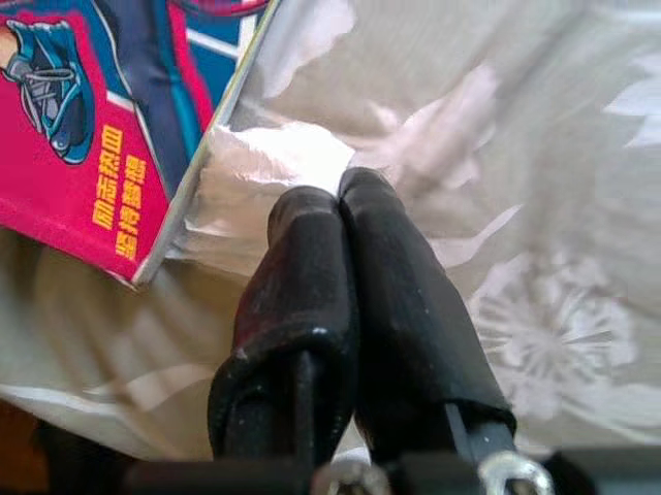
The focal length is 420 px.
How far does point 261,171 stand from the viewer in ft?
0.360

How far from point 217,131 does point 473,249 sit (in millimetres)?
87

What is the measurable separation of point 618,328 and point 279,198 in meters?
0.115

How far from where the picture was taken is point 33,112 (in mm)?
124

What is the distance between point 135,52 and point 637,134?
0.492 ft

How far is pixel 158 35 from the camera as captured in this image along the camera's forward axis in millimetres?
117

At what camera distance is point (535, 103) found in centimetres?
12.4

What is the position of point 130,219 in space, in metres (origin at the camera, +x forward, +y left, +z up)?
(0.121, 0.057, 0.008)

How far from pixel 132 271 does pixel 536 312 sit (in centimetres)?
12.7

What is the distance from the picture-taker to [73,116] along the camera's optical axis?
0.122 meters

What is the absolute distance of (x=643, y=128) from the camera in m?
0.123

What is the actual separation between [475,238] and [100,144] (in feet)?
0.388

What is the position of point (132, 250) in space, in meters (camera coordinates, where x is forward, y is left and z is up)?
(0.122, 0.057, -0.001)

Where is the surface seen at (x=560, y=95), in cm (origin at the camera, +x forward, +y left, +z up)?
(12.3, -7.0, 4.5)

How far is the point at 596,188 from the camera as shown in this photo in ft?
0.411

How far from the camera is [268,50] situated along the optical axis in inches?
4.65

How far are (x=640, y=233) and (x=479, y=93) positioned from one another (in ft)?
0.214

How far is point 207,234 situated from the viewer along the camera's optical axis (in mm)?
121
